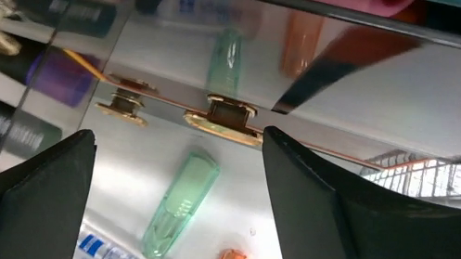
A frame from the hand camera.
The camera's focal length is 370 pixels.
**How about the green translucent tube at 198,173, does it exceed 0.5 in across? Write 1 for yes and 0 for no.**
1

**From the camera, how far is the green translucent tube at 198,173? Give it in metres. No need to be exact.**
The depth is 0.27 m.

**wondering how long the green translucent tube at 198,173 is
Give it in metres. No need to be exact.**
Looks like 0.09 m.

